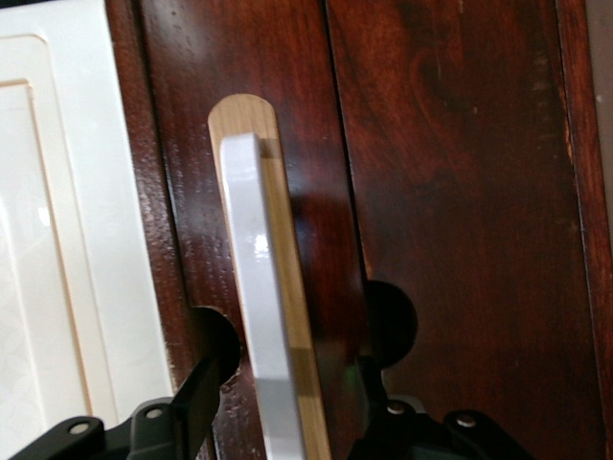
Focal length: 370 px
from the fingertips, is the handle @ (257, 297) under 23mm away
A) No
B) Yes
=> A
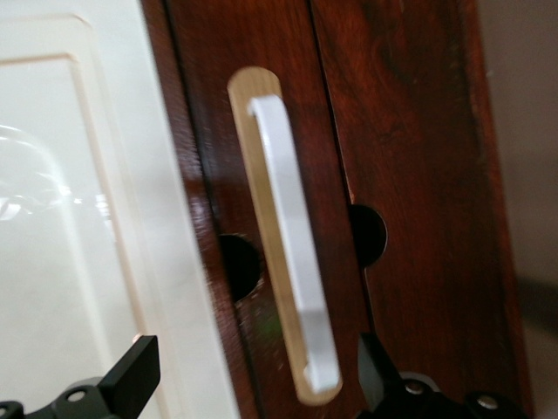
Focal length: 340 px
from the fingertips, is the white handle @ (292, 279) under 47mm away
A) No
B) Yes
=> B
